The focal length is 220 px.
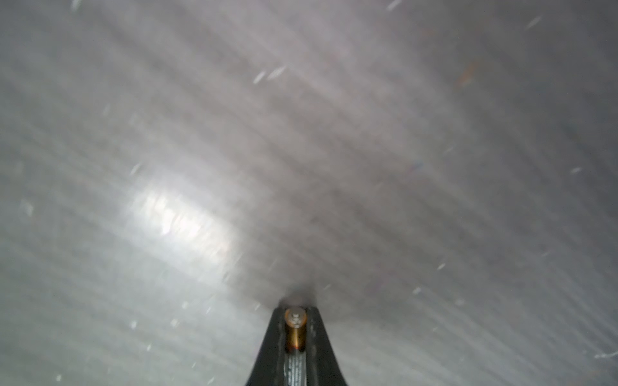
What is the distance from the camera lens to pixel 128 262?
0.09 m

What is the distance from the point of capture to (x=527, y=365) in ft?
0.36

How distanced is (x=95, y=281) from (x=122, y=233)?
0.086 feet

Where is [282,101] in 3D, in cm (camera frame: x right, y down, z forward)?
(-0.4, -3.0, 7.3)

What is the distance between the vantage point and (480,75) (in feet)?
0.24

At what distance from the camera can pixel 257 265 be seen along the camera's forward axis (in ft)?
0.30

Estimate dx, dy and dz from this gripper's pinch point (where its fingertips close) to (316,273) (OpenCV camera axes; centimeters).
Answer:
(1.0, -1.9, -0.2)

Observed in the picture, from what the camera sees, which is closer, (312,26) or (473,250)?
(312,26)

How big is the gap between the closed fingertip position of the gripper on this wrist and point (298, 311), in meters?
0.007

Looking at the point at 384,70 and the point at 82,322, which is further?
the point at 82,322

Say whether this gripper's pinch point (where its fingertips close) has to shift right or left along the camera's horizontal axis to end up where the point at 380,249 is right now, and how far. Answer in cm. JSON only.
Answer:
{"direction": "right", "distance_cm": 3.7}

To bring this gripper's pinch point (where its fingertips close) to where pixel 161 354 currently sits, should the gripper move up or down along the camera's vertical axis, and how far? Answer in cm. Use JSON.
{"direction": "down", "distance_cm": 2.1}

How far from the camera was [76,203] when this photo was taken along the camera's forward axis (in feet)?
0.27

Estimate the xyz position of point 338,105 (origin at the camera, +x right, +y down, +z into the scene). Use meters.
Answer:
(0.015, -0.029, 0.074)

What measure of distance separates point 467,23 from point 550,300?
0.12 meters

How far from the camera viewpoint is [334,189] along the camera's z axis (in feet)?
0.27

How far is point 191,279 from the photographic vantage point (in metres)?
0.09

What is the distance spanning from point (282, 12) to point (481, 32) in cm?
6.3

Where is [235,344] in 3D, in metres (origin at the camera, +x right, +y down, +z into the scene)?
(-0.028, 0.066, 0.102)

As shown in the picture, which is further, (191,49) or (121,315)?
(121,315)

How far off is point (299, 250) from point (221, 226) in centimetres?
3.2

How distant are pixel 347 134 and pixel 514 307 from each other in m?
0.11

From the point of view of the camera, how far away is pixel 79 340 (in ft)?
0.33

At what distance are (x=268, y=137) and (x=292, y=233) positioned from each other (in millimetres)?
36

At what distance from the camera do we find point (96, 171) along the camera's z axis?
0.08m
